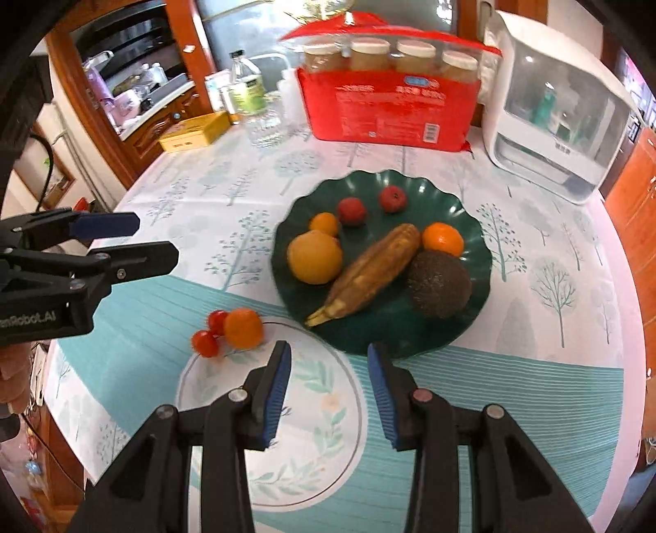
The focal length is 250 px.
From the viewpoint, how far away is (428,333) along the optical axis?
213mm

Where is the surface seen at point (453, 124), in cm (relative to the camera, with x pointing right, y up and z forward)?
(20.1, 25.4, 30.8)

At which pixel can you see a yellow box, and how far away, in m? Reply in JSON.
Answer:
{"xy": [195, 133], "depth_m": 0.443}

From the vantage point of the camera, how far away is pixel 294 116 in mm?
435

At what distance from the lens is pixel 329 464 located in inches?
7.13

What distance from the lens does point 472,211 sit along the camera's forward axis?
297 millimetres

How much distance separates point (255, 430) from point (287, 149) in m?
0.45

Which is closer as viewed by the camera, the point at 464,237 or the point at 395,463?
the point at 395,463

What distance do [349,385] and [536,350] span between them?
0.696 ft

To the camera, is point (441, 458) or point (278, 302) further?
point (278, 302)

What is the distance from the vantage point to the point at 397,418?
0.07 metres

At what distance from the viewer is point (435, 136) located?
342 mm

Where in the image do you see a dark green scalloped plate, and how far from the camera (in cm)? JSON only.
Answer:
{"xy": [410, 336], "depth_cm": 21.7}

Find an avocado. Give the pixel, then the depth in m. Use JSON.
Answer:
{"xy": [439, 285], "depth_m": 0.194}

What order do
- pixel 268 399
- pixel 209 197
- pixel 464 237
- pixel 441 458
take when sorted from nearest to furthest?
pixel 441 458, pixel 268 399, pixel 464 237, pixel 209 197

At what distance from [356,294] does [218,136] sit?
547 millimetres

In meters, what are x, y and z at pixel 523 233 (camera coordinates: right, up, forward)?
(0.273, 0.067, 0.270)

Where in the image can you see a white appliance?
[554, 115]

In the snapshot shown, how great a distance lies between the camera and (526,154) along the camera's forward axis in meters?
0.28

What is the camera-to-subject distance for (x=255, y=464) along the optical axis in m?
0.18

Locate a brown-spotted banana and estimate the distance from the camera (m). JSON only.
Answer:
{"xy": [373, 271], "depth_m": 0.189}

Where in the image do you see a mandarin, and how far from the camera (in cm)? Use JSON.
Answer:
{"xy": [243, 329], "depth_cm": 22.2}

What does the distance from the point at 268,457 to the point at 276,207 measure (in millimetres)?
304
